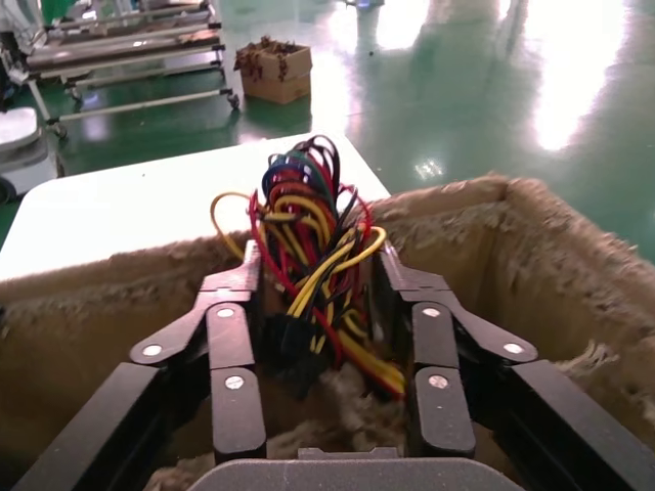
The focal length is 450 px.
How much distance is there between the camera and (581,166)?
2.25 m

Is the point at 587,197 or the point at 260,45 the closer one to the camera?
the point at 587,197

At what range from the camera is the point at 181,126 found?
274.6 cm

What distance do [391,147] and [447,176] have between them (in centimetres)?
38.1

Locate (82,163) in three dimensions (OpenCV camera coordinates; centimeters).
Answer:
(-139.8, -47.0, 242.7)

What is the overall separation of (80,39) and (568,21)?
395.1 cm

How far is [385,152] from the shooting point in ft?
7.88

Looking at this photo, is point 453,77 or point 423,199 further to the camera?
point 453,77

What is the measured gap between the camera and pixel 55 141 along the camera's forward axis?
267.1 cm

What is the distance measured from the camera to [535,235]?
0.19 meters

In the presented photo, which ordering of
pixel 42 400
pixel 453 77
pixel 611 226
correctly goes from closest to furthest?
pixel 42 400, pixel 611 226, pixel 453 77

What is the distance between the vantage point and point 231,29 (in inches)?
175.49

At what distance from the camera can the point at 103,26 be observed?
2.94 meters

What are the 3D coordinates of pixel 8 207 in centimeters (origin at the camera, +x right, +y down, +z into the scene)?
(-156.6, -18.9, 205.4)

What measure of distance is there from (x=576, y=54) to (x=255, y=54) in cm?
237.1

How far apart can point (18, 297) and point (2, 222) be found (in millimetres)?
2280

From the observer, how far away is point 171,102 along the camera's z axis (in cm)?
303.4

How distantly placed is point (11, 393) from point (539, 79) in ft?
11.51

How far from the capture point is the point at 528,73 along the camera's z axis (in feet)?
10.48

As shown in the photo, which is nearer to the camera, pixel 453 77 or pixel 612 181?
pixel 612 181

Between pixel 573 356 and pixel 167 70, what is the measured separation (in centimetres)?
384.2

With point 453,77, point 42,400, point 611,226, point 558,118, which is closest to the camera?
point 42,400

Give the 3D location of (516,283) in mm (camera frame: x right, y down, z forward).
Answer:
(83, 17, 205)
